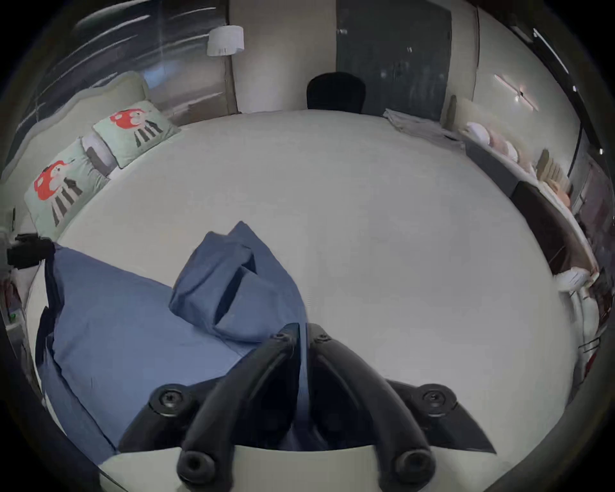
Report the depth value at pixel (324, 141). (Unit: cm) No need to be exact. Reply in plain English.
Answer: Pixel (324, 141) lies at roughly 39 cm from the camera.
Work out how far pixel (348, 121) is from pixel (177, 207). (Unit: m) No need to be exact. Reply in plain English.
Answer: In the real scene, pixel (348, 121) and pixel (177, 207) are separated by 0.66 m, point to point.
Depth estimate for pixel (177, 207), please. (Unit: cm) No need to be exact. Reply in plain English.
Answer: Along the camera's viewing axis, pixel (177, 207) is 23 cm out.
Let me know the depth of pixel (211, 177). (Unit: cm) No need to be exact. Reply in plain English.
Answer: The camera is separated from pixel (211, 177) by 28 cm.
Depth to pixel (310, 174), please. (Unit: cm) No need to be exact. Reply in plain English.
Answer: Pixel (310, 174) is at a depth of 28 cm.
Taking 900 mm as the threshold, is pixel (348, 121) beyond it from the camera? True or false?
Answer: false
